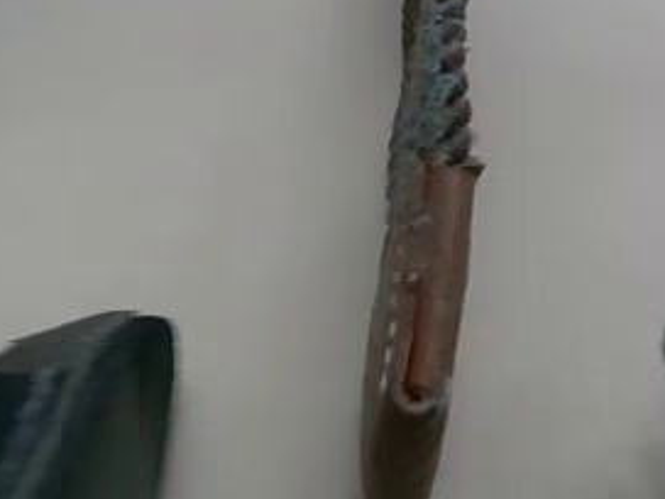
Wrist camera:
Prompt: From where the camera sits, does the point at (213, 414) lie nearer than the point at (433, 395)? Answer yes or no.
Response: No.

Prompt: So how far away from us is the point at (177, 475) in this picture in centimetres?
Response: About 9.6 centimeters.

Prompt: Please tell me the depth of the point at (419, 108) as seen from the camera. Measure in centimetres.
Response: About 9.3 centimeters.

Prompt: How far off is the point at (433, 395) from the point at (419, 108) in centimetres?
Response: About 3.3 centimeters.

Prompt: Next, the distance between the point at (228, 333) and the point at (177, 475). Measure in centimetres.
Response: About 1.8 centimeters.

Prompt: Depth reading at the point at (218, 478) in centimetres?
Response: About 9.7 centimeters.

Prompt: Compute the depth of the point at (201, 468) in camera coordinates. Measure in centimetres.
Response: About 9.7 centimeters.

